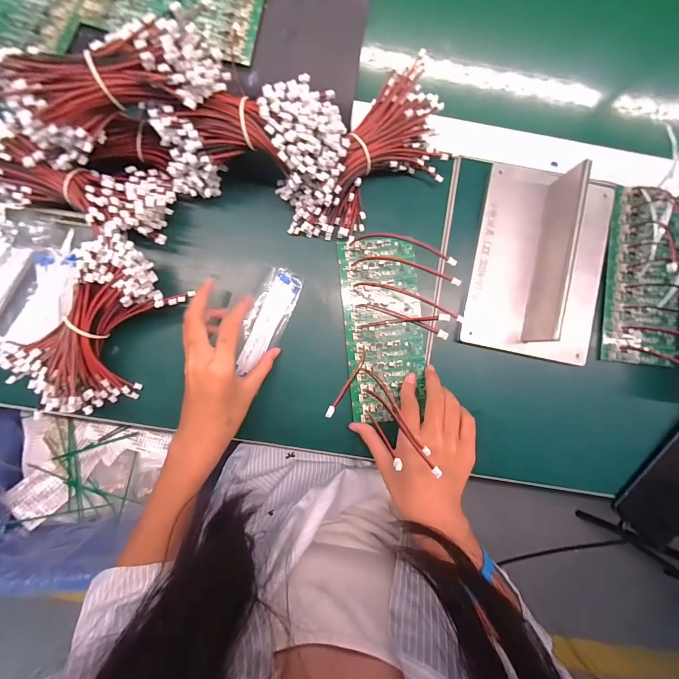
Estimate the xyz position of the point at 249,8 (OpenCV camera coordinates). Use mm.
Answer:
(-95, -349, 352)

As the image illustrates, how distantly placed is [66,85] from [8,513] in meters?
0.705

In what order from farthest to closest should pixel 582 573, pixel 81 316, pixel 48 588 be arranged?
pixel 582 573
pixel 48 588
pixel 81 316

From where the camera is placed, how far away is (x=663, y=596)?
111.0 centimetres

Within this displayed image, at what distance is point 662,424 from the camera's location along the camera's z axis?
1.232 feet

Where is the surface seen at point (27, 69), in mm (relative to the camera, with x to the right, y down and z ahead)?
(-238, -206, 255)

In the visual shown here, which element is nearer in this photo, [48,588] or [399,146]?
[399,146]

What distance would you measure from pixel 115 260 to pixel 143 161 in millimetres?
112

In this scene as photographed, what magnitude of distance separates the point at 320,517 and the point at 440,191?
364 millimetres

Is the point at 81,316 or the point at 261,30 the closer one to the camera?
the point at 81,316

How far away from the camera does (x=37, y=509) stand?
1.990 feet

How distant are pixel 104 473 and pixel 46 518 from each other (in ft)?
0.400

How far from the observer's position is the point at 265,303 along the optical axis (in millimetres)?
365

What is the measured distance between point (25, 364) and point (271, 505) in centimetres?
27.7

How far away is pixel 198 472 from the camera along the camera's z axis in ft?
0.984

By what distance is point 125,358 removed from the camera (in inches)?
14.26

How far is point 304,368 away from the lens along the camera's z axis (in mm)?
365

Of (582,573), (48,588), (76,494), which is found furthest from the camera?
(582,573)

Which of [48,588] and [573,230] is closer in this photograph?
[573,230]

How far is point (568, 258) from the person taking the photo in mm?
314

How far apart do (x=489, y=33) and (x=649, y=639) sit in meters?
2.138

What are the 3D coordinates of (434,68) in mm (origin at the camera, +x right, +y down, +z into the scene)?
(106, -304, 374)

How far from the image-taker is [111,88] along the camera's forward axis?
0.265 metres
